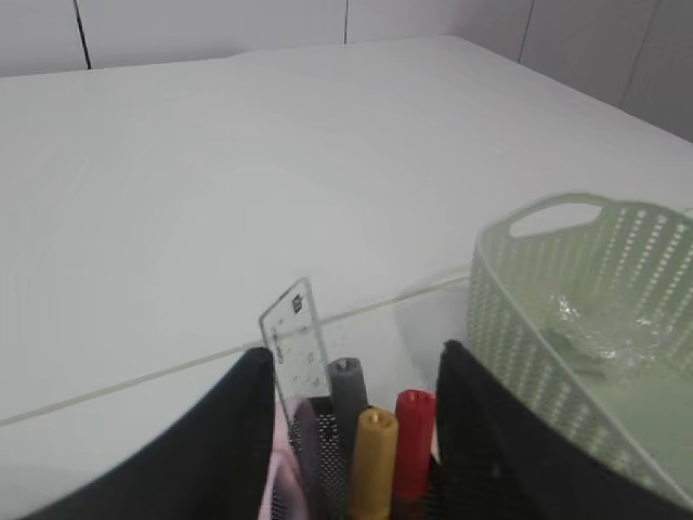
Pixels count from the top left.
[request] How far is the fingertip position from the pink scissors handle at (284, 477) in cm?
[reply] 6.0 centimeters.
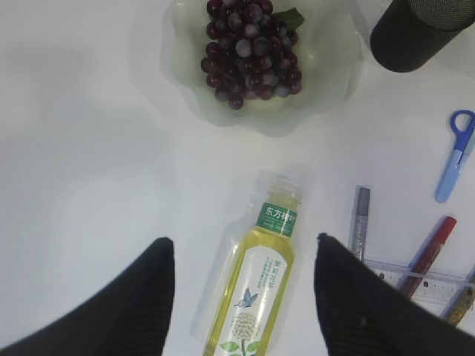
[request] How far is the fingertip position from the bottle at (257, 288) in cm?
[reply] 26.0 centimeters.
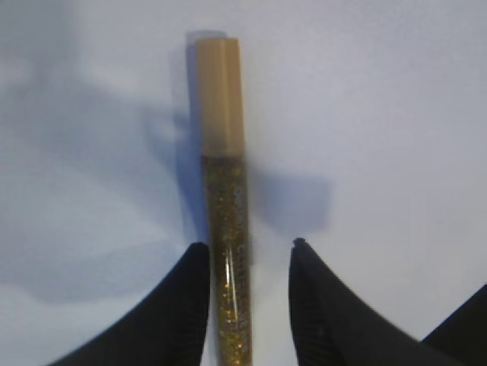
[request] How far is the fingertip position from the gold glitter glue at (226, 229) in cm?
[reply] 1.5 centimeters.
